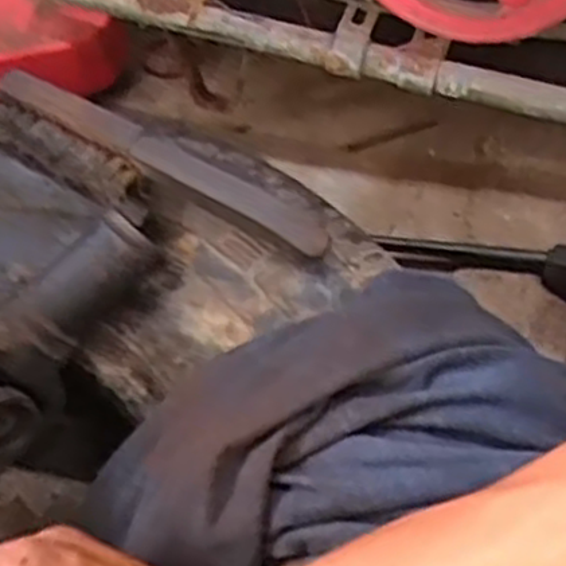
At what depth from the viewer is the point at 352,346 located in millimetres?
411

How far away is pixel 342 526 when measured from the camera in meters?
0.40

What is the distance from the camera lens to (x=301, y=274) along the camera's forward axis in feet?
1.58

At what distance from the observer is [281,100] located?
81.2cm

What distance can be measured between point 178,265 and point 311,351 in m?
0.14

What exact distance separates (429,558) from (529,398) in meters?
0.12

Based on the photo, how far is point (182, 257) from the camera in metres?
0.53

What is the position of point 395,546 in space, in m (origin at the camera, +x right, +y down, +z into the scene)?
(0.041, 0.093, 0.336)

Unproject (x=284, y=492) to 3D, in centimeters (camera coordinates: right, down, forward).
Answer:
(0.3, 8.9, 41.0)

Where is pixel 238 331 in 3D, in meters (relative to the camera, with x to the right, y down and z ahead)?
(-0.021, 0.024, 0.492)

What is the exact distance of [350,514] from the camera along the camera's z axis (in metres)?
0.39

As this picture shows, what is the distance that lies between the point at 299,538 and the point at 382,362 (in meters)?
0.08

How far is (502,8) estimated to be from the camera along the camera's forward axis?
610 mm

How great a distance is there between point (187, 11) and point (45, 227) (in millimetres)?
218

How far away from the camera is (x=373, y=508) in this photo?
1.285 feet

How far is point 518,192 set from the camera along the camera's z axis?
703 millimetres
